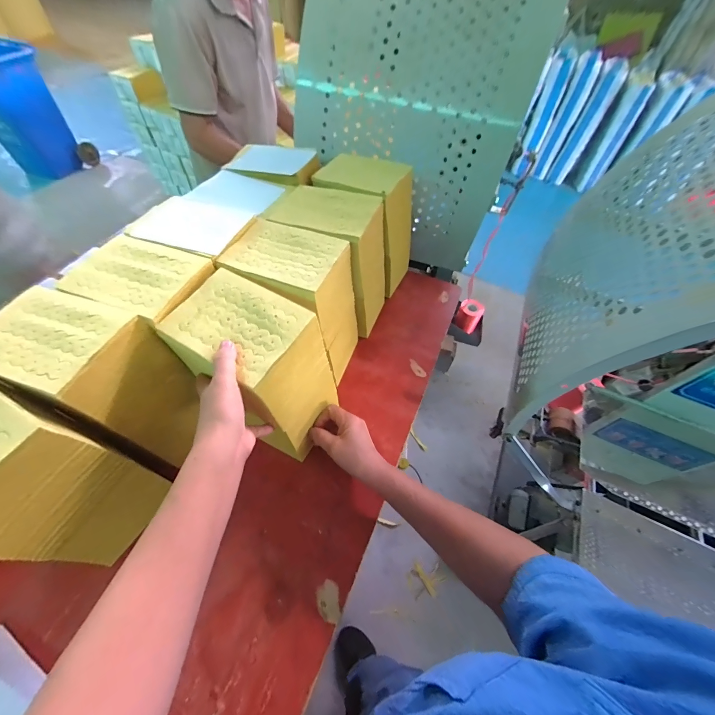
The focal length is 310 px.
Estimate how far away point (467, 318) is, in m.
1.535
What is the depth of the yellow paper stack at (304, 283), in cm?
54.3
